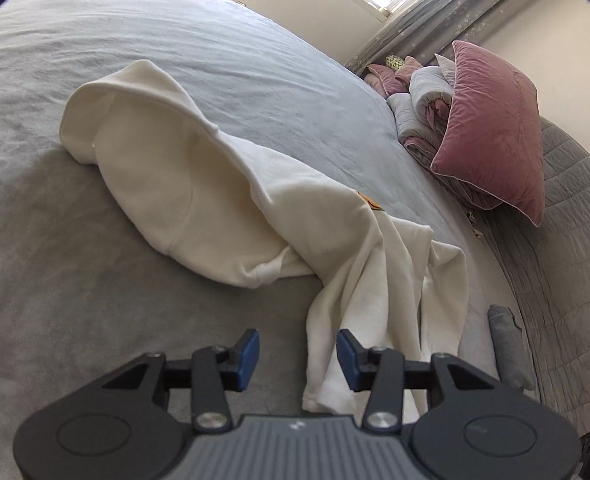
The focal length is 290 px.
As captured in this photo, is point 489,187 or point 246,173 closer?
point 246,173

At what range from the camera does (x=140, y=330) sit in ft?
0.490

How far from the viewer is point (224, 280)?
190mm

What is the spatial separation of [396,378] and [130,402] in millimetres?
76

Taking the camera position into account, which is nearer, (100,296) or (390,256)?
(100,296)

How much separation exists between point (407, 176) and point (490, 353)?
0.455m

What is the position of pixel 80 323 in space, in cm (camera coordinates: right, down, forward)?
(-12.3, 4.4, 12.8)

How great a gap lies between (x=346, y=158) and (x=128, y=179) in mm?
383

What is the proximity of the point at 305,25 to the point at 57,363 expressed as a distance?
247.5 centimetres

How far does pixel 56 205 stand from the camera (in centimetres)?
15.1

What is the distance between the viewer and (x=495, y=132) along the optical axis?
0.663 meters

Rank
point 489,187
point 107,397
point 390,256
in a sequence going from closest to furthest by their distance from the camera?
1. point 107,397
2. point 390,256
3. point 489,187

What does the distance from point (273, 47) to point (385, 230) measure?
0.741 m

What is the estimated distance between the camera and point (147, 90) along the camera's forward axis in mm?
163

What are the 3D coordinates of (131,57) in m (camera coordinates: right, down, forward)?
(-0.225, -0.261, 0.298)

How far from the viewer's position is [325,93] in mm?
686

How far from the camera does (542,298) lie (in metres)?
0.670

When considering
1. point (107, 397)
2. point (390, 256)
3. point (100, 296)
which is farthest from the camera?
point (390, 256)

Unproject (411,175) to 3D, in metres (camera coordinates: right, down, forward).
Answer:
(0.307, -0.174, 0.714)

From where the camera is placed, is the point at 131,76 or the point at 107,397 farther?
the point at 131,76

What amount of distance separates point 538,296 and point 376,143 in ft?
2.353

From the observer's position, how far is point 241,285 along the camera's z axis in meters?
0.192

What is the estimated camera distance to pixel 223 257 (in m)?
0.198
